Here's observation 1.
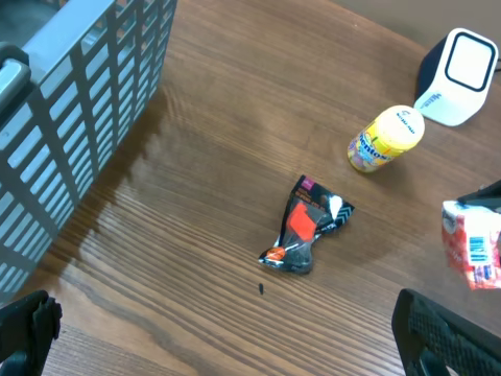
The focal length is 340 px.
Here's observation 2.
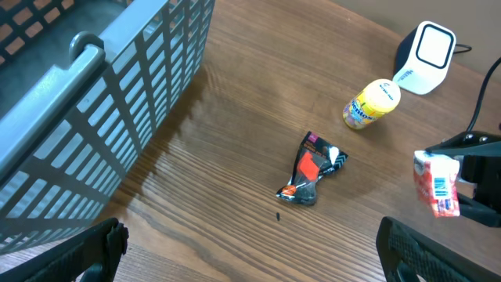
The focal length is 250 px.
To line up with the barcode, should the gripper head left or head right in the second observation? Right.
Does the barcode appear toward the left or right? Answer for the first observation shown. Right.
